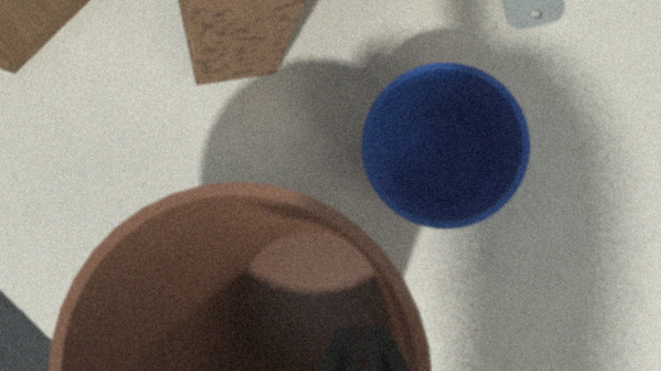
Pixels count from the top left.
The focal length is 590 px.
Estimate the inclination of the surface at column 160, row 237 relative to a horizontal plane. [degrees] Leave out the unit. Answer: 82
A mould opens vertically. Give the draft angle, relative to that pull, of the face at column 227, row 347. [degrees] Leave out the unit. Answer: 8
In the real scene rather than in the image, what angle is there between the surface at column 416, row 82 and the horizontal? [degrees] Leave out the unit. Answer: 83
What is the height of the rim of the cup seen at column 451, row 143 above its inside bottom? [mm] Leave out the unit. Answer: 43
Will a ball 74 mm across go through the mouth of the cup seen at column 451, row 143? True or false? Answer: False.
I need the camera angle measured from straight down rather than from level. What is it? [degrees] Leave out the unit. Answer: 8
